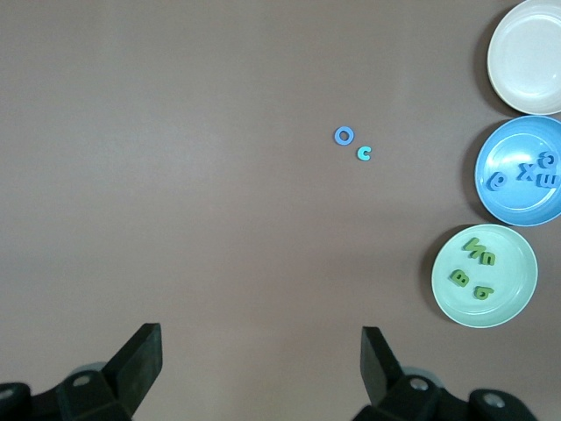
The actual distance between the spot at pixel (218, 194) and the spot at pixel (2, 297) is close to 462 millimetres.
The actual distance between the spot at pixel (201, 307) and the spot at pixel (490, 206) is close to 570 millimetres.
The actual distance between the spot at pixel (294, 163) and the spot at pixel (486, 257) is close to 400 millimetres.
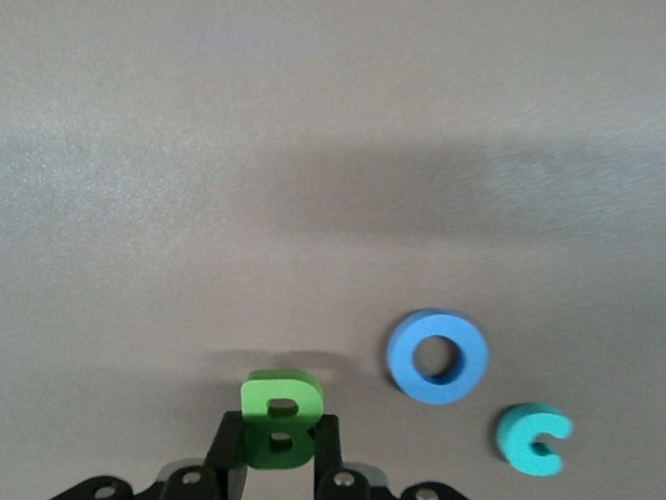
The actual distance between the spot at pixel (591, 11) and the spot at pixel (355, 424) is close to 159 millimetres.
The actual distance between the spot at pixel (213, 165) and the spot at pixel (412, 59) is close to 74 millimetres.
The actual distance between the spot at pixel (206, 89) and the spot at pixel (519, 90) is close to 102 millimetres.
